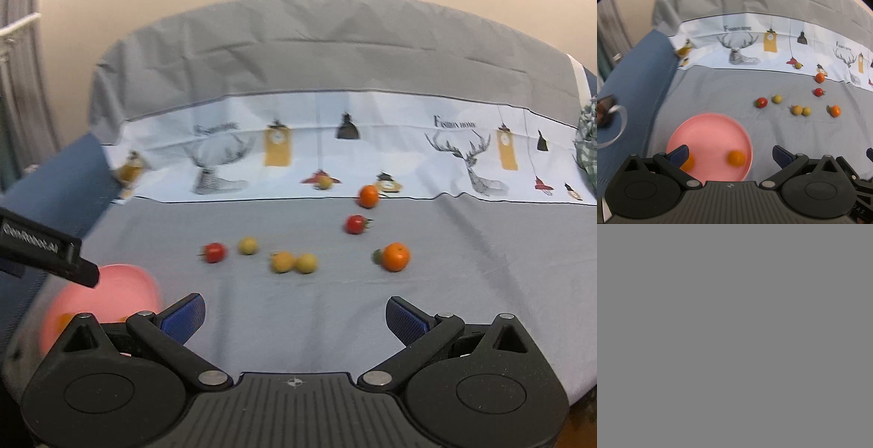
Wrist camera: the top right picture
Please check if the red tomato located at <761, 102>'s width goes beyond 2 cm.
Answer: Yes
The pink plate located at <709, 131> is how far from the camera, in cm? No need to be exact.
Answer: About 32 cm
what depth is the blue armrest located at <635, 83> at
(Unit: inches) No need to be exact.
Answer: About 10 in
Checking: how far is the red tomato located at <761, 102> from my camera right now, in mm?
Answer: About 353 mm
